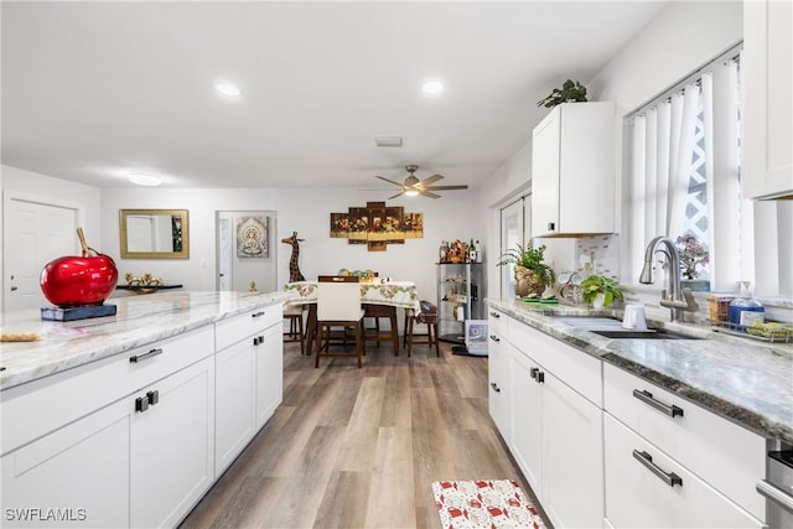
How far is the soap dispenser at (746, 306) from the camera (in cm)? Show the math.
Edges: (745, 281), (745, 330)
True span ≈ 16.6 cm
Span in pixels = 330 - 281 = 49 px
Focal length ≈ 350 px
Depth = focal length * true span / span in pixels = 350 * 16.6 / 49 = 118.6 cm
